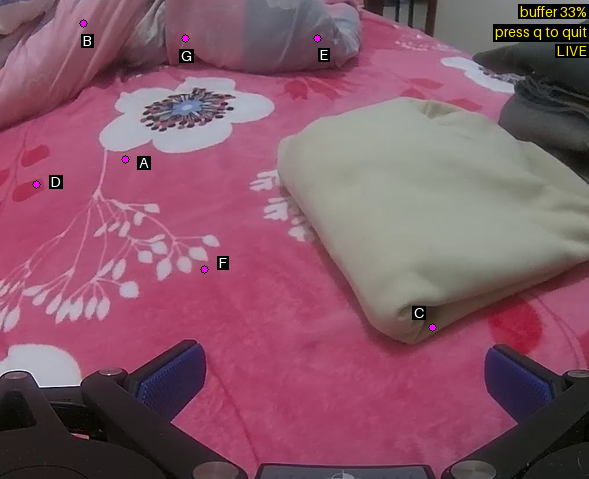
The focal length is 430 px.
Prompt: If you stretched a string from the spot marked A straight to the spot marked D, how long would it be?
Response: Somewhere around 0.118 m.

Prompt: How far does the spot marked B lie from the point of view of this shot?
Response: Approximately 0.599 m.

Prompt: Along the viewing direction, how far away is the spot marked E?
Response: Roughly 0.640 m.

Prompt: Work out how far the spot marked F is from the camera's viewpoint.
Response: Around 0.326 m.

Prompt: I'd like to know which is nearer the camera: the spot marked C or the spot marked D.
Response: The spot marked C is closest.

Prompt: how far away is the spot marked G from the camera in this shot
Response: I'd estimate 0.675 m.

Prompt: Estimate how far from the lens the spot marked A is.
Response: Approximately 0.481 m.

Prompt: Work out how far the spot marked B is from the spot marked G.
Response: Just about 0.183 m.

